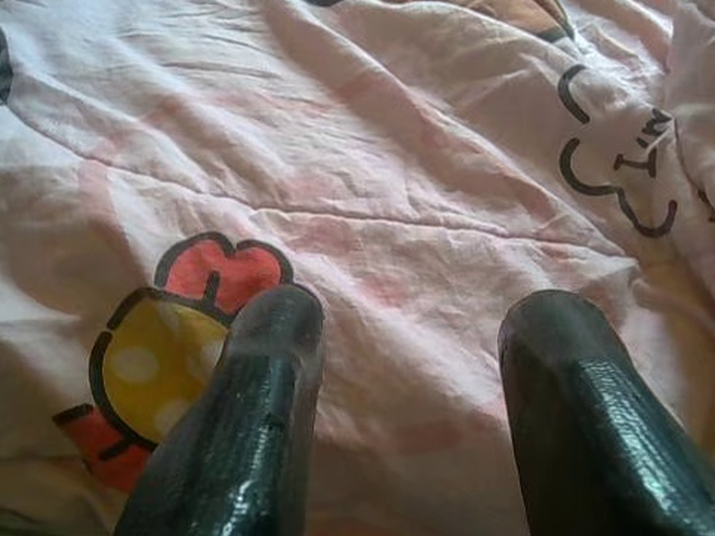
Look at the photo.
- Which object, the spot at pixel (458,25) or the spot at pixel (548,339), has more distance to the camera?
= spot at pixel (458,25)
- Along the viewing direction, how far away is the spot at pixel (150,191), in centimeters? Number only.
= 23.6
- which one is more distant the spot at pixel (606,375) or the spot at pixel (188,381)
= spot at pixel (188,381)
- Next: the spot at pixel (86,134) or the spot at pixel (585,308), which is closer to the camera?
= spot at pixel (585,308)
